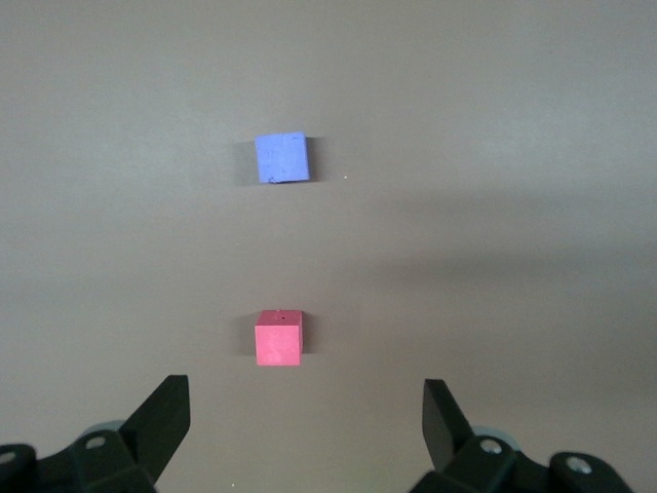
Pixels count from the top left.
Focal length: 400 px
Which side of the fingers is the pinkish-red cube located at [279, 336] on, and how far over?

Left: 61 millimetres.

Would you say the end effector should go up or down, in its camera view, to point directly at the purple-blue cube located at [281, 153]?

Up.

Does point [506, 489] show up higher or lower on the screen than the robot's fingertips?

Lower.

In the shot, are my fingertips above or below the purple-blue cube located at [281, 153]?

Below.

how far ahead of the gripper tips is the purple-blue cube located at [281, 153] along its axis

349 millimetres.

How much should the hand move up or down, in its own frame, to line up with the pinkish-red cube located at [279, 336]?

Down: 88 millimetres.

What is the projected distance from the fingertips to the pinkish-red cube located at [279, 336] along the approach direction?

373 millimetres.

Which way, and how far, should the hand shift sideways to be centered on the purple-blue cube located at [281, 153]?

Left: 53 millimetres.

